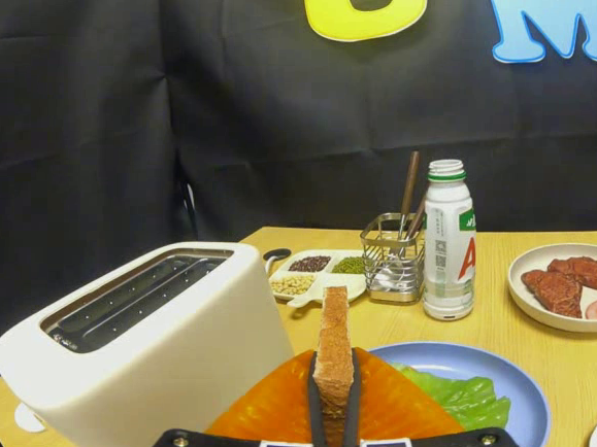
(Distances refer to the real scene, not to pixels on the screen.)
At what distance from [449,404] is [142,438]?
21.2 centimetres

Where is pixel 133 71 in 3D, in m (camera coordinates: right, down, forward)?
(-0.486, -0.488, 0.789)

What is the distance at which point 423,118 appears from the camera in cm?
60.2

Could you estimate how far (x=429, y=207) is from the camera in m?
0.329

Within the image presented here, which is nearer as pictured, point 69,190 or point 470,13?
point 470,13

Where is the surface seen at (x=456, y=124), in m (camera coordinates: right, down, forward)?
(0.301, -0.222, 0.576)

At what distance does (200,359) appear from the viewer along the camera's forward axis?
182mm

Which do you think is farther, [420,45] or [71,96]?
[71,96]

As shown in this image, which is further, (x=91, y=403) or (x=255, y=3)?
(x=255, y=3)

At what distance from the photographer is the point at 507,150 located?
545 millimetres

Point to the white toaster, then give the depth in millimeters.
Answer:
(147, 345), 153 millimeters

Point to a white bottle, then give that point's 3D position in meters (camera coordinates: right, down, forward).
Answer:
(449,242), at (0.153, 0.023, 0.321)

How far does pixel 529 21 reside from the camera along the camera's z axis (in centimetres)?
42.1

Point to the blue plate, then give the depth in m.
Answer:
(519, 402), 0.189 m

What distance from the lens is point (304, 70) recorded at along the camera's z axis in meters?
0.678

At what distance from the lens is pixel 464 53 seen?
20.40 inches

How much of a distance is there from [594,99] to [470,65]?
26.9 centimetres

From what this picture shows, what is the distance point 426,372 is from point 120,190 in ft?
2.814

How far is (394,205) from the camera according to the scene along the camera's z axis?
68.8 centimetres

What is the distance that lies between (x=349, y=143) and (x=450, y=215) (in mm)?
423
